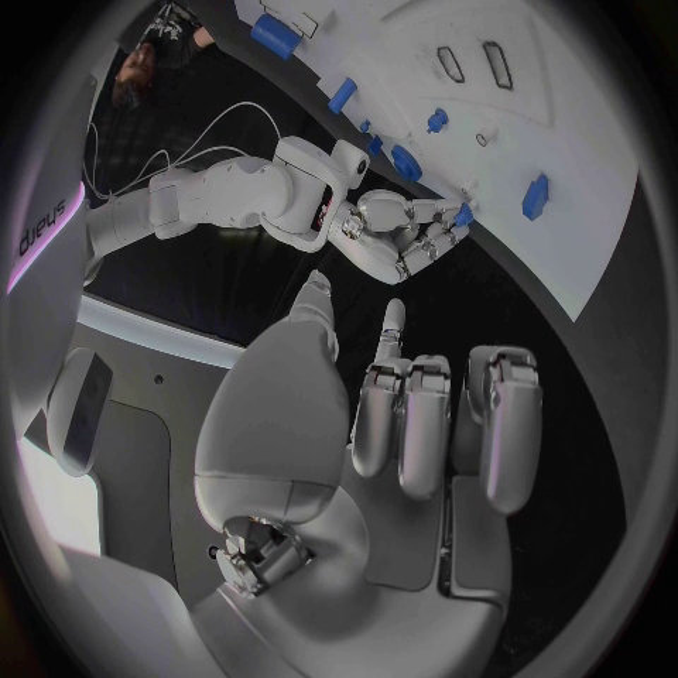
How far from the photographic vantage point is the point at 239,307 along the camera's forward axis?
129.5 cm

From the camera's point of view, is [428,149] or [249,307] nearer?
[428,149]

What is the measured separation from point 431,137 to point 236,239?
114.0 centimetres

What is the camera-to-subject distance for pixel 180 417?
3.398ft

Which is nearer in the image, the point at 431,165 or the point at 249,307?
the point at 431,165

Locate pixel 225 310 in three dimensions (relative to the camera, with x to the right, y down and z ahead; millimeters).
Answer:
(-861, -179, 1280)

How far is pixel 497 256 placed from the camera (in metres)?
0.233

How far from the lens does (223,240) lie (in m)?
0.965

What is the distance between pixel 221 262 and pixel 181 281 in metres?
0.344

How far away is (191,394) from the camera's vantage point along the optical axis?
3.781 ft

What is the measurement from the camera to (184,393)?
113.0 cm

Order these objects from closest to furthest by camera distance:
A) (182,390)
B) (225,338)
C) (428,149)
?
1. (428,149)
2. (182,390)
3. (225,338)

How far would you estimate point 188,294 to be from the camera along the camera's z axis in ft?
3.615

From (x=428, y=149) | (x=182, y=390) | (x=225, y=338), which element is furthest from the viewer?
(x=225, y=338)

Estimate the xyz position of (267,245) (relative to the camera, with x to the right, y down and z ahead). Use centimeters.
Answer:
(-44.3, -46.3, 106.8)

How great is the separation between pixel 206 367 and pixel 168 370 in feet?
1.066

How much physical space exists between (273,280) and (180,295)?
722 millimetres

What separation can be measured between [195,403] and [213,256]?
0.847 metres

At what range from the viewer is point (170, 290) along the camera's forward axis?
1.030m

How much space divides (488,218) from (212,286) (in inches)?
56.42

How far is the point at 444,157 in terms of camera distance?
170 mm

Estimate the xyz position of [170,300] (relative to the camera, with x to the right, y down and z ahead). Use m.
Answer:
(-1.259, -0.234, 1.076)
